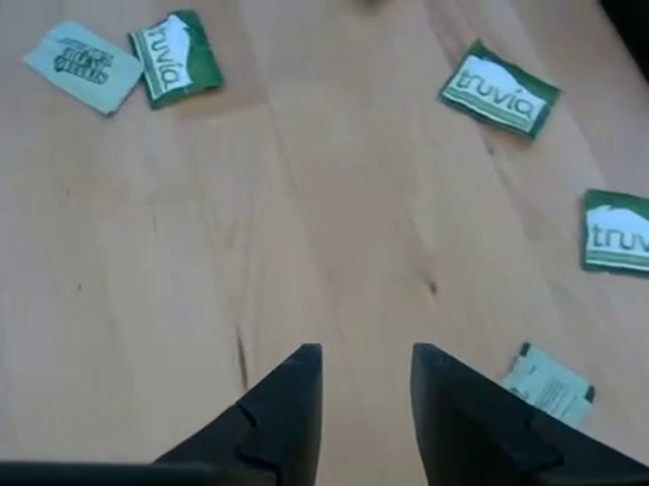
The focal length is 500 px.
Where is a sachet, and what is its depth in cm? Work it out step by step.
Position in the image: (548, 380)
Edge pixels: (513, 363), (588, 408)
Apparent size = sqrt((588 - 513)**2 + (408 - 363)**2) = 87 px
Physical size ~ 3.5 cm
Depth = focal length * physical size / apparent size = 500 * 3.5 / 87 = 20.1 cm
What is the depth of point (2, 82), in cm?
25.4
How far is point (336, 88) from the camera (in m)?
0.25
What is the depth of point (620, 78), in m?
0.25
